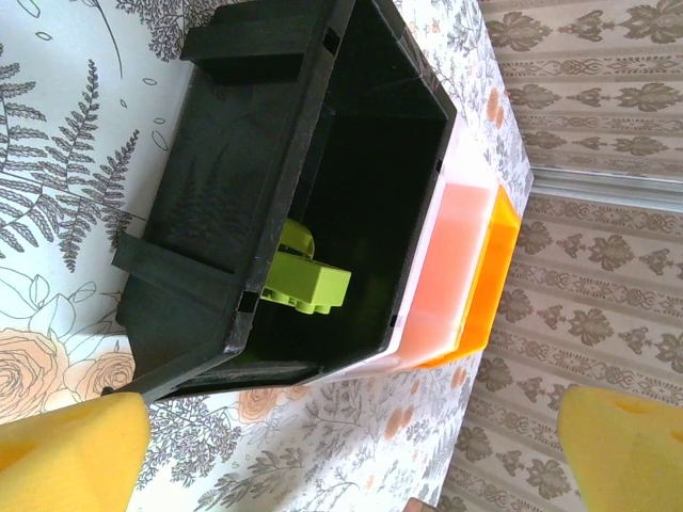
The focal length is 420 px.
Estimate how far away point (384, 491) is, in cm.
51.3
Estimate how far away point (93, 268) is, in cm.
16.7
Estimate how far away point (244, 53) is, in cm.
15.5
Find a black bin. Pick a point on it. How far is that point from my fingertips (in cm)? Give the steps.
Where the fingertips would meet: pixel (353, 408), depth ~ 9.4 cm
Black bin: pixel (370, 123), depth ~ 25.2 cm
Forward = object depth - fingertip depth = 25.2 - 9.4 = 15.8 cm
Right of the fingertips ~ 1.4 cm
Down from the fingertips ~ -11.5 cm
Straight-line distance = sqrt(forward**2 + right**2 + down**2) = sqrt(15.8**2 + 1.4**2 + (-11.5)**2) = 19.6 cm
